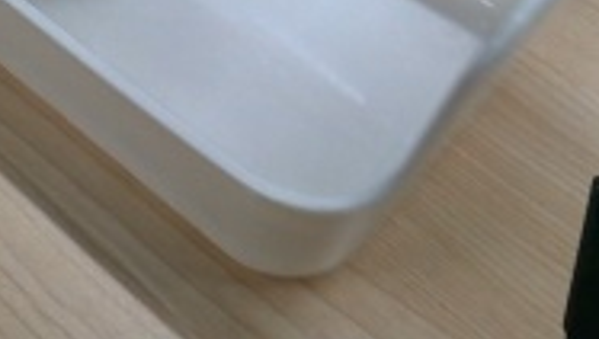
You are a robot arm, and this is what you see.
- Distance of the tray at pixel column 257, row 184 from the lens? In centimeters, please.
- Around 13.4 cm.
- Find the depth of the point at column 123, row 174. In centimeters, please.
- Around 18.8 cm.
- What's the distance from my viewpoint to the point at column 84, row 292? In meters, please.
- Around 0.167 m.
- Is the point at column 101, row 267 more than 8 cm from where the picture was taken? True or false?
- True.
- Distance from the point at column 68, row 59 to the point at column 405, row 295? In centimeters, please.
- Around 10.2 cm.
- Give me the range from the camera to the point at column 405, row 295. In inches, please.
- Around 7.2 in.
